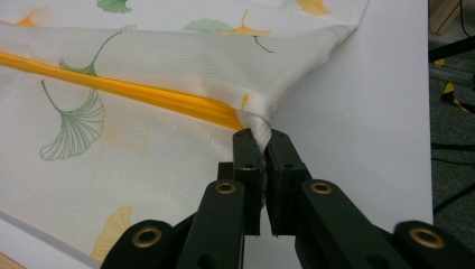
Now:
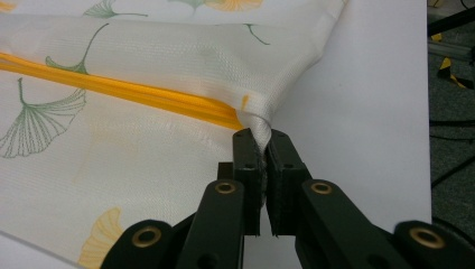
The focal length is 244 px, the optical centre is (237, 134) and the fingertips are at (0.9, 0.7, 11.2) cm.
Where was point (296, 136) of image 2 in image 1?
[303, 151]
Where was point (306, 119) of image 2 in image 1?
[314, 138]
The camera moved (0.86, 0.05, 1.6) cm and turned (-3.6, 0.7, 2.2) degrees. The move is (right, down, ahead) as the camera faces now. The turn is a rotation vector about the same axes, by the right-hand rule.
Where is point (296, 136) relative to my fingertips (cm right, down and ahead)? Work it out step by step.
Same point in image 1: (303, 151)
Lens distortion: small
With the camera's turn undone = (303, 151) rotated by (3.6, -0.7, -2.2) degrees = (300, 133)
Parallax in x = 300 − 296 = 4 px, too small to triangulate
Depth by eye ≈ 16.0 cm
Right of the camera = (x − centre x) × depth / focal length = (296 − 237) × 16.0 / 244 = 3.9 cm
Down from the camera = (y − centre y) × depth / focal length = (136 − 134) × 16.0 / 244 = 0.1 cm
Offset = (right, down, depth) − fingertips = (3.9, 0.1, 16.0) − (0.9, 0.7, 11.2) = (3.0, -0.6, 4.8) cm
Is that point where the fingertips would close? no
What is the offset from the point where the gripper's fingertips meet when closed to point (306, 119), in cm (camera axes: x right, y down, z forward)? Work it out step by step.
Same point in image 1: (314, 138)
Lens distortion: small
With the camera's turn undone = (314, 138) rotated by (3.6, -0.7, -2.2) degrees = (311, 120)
Parallax in x = 311 − 306 = 5 px, too small to triangulate
Depth by eye ≈ 16.7 cm
Right of the camera = (x − centre x) × depth / focal length = (306 − 237) × 16.7 / 244 = 4.7 cm
Down from the camera = (y − centre y) × depth / focal length = (119 − 134) × 16.7 / 244 = -1.0 cm
Offset = (right, down, depth) − fingertips = (4.7, -1.0, 16.7) − (0.9, 0.7, 11.2) = (3.8, -1.7, 5.5) cm
Is that point where the fingertips would close? no
